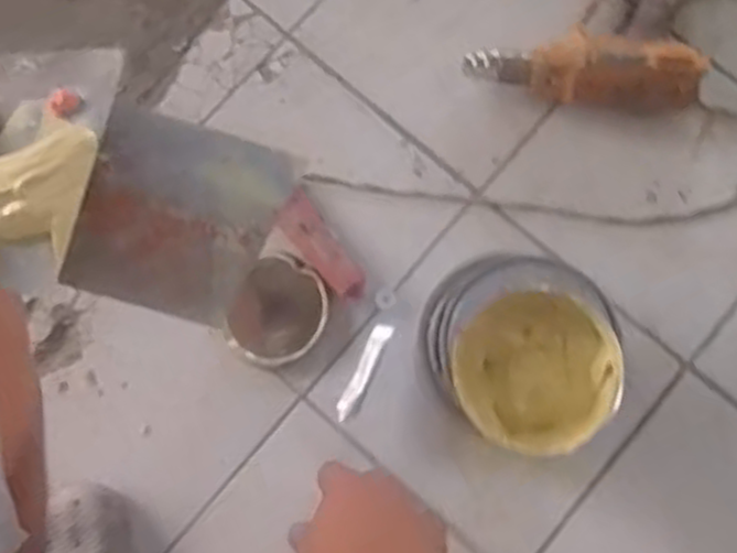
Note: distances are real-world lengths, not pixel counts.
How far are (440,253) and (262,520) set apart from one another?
38.9 cm

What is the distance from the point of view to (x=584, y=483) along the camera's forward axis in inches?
37.37

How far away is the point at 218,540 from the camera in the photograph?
1052 millimetres

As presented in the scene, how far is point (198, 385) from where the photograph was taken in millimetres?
975

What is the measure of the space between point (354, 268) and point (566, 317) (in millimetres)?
341

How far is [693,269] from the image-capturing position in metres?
0.968

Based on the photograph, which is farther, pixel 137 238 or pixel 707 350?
pixel 707 350

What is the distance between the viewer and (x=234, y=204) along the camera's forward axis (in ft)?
1.451

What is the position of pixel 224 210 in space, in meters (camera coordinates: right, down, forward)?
(-0.073, -0.034, 0.442)

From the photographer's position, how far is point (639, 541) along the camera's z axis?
915 mm

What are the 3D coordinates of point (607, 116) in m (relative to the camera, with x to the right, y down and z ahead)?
(0.279, -0.187, 0.977)

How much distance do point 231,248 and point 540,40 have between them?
2.247 ft

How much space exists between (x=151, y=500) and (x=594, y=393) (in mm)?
506

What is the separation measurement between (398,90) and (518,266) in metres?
0.347

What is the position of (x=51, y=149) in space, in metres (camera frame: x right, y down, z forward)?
(-0.144, -0.058, 0.393)

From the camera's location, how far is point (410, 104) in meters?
1.006

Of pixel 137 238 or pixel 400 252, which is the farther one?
pixel 400 252

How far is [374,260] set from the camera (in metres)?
0.985

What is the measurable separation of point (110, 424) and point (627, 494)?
571 millimetres

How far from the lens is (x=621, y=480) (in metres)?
0.939
